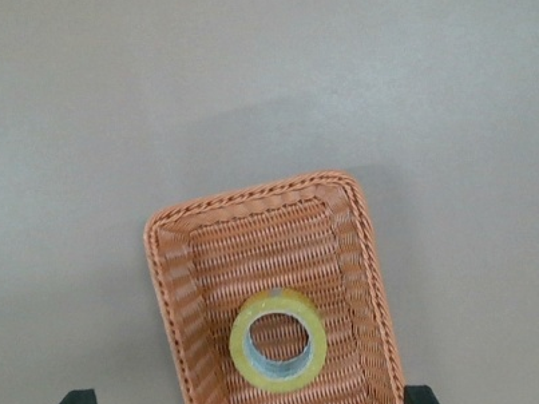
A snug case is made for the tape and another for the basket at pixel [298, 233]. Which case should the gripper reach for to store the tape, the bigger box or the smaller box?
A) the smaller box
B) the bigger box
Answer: A)
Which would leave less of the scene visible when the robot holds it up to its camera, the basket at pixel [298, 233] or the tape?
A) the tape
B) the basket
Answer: B)
